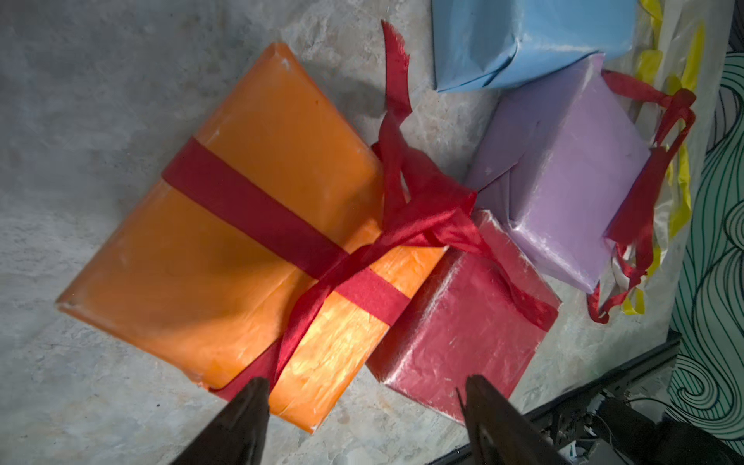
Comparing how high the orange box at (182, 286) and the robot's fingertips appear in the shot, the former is higher.
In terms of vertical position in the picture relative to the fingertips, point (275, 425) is further down.
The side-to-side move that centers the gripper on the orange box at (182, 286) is 8 cm to the left.
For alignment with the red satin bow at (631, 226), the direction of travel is right.
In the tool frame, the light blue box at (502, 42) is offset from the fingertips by 9 cm to the right, 12 cm up and 14 cm forward.
